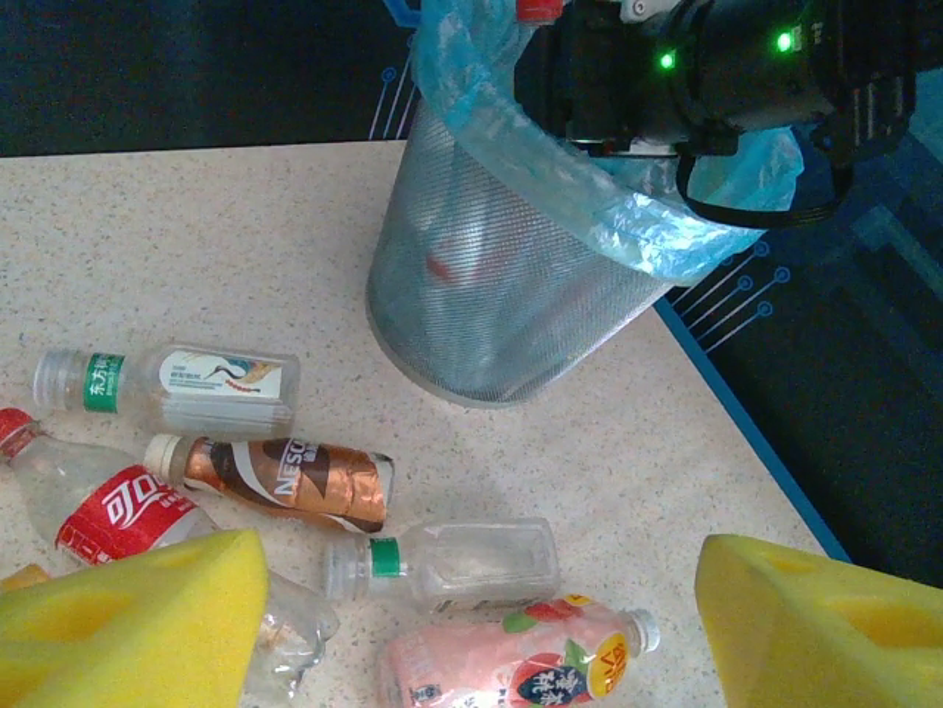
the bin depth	14.9 inches
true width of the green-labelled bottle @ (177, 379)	2.2 inches
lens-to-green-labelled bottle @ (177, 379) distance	14.9 inches
